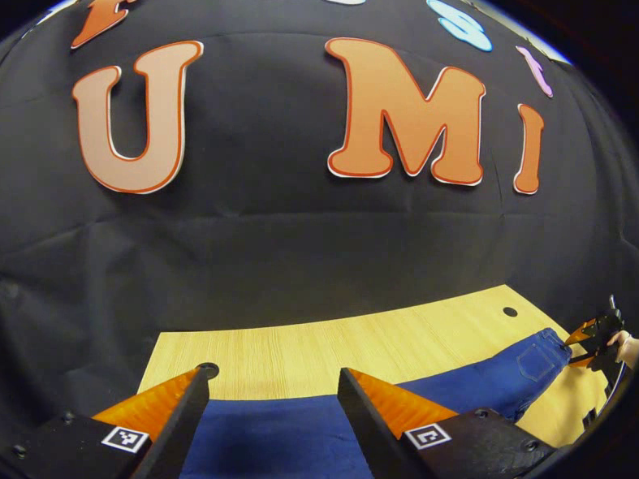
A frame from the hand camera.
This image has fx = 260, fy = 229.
Would you say pixel 299,382 or the pale wood-grain desk @ 320,347 is farther from the camera?
Answer: pale wood-grain desk @ 320,347
Is pixel 152,118 less than 5 inches out from the lens? Write 1 for yes and 0 for no.
Answer: 0
I need the depth offset of pixel 180,365 relative to pixel 62,209, please. I need it in inches. Digits only.
Answer: 4.2
Which one is more distant from the lens: pixel 340,347 or pixel 421,313?
Answer: pixel 421,313
Quick one: depth of pixel 421,310 (inches)? Digits only.
Answer: 23.3
